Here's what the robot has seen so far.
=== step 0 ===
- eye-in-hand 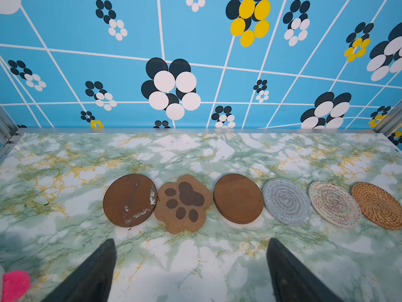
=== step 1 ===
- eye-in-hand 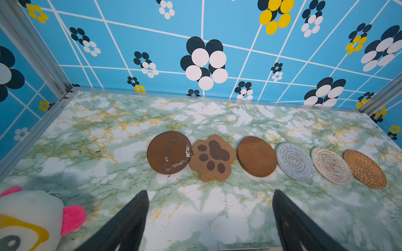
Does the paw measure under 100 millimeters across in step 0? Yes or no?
no

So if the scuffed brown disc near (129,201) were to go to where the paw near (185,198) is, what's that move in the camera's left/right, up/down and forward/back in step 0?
right by 119 millimeters; up by 2 millimeters; forward by 17 millimeters

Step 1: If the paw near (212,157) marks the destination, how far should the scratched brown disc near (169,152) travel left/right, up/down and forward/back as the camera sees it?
right by 111 millimeters; down by 15 millimeters; forward by 10 millimeters

